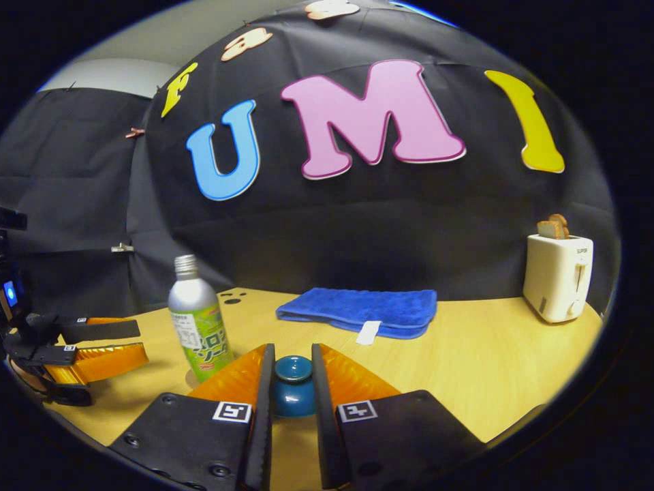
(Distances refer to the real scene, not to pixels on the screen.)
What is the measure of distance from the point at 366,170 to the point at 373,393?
0.445m

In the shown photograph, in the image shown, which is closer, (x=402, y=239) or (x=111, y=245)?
(x=402, y=239)

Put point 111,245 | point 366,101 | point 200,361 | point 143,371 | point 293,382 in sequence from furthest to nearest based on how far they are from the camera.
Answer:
point 111,245, point 366,101, point 143,371, point 200,361, point 293,382

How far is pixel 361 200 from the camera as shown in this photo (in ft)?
1.528

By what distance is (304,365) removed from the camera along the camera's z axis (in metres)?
0.109

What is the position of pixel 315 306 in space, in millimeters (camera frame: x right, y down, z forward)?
(-25, 160, 488)

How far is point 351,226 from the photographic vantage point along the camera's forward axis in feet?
1.637

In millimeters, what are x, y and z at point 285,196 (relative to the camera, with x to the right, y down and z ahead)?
(-104, -142, 535)

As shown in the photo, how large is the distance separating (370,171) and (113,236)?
42.28 inches

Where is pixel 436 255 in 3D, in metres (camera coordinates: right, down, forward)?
(0.243, 0.022, 0.440)

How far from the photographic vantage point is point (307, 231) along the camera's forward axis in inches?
21.51

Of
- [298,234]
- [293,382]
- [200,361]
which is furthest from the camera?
[298,234]

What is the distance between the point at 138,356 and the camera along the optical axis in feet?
0.459

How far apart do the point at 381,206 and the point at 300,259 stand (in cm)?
27.3

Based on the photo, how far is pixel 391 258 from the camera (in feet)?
1.595

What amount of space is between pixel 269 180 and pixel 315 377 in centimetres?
53.7

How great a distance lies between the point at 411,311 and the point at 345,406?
358 mm

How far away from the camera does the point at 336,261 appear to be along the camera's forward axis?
1.796ft

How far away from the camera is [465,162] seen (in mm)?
344

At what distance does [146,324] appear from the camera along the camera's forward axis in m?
0.397

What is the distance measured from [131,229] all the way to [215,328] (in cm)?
95.6

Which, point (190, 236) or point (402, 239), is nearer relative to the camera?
point (402, 239)

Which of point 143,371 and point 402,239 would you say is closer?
point 143,371
